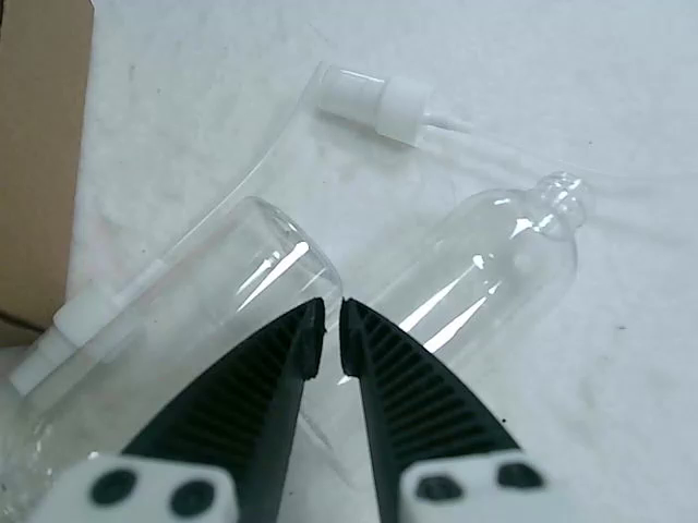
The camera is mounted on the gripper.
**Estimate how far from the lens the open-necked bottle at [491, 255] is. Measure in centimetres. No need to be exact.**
That's 20 cm.

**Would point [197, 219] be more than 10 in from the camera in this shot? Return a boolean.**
false

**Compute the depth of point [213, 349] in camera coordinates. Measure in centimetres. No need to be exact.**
The depth is 18 cm.

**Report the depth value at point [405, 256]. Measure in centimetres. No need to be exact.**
Approximately 21 cm.

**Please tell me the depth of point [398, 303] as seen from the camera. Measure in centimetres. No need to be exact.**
Close to 19 cm.

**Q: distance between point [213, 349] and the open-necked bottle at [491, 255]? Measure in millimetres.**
Approximately 115 mm.

